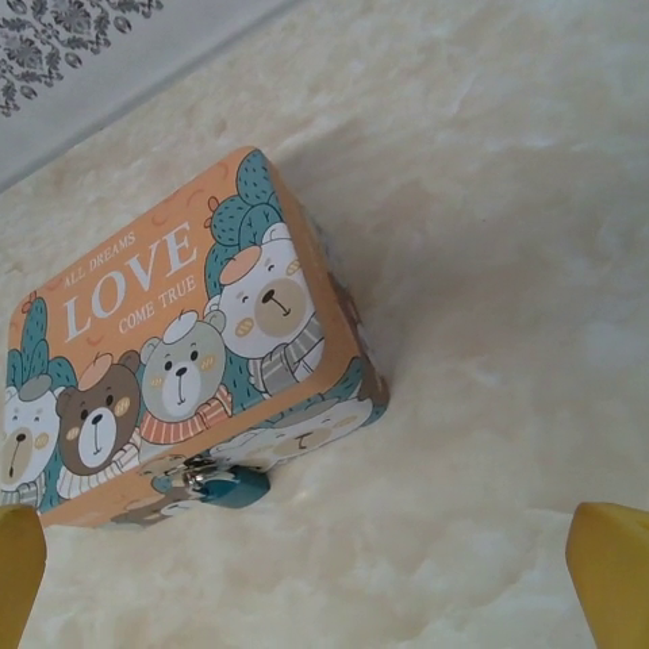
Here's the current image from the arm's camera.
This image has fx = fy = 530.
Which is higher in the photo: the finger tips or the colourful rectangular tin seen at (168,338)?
the colourful rectangular tin seen at (168,338)
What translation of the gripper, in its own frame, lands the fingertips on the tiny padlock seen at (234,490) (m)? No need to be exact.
left 0.03 m / down 0.10 m / forward 0.12 m
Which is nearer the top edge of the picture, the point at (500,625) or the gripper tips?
the gripper tips
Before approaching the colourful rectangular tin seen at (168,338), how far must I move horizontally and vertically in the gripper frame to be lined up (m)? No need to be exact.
left 0.06 m / down 0.03 m
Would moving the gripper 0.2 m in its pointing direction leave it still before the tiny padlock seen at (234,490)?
no
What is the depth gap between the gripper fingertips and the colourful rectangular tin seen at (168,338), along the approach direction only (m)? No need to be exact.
0.14 m
